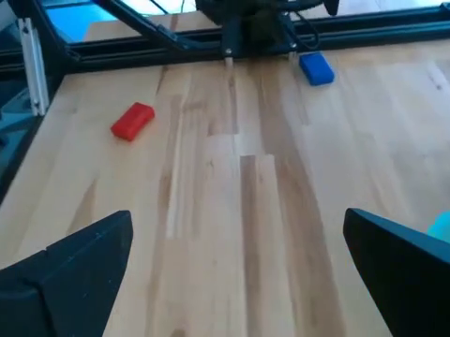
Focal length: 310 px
> If the blue block seen at (316, 68) gets towed away from the middle of the image, which side goes first, right or left?
right
> To make the red block seen at (133, 122)'s bounding box enclose the blue block seen at (316, 68) as well, do you extend it on the right or left side?
right
> With a gradient filter shading the lower part of the frame, which of the blue block seen at (316, 68) or the red block seen at (133, 122) receives heavier shading?
the red block
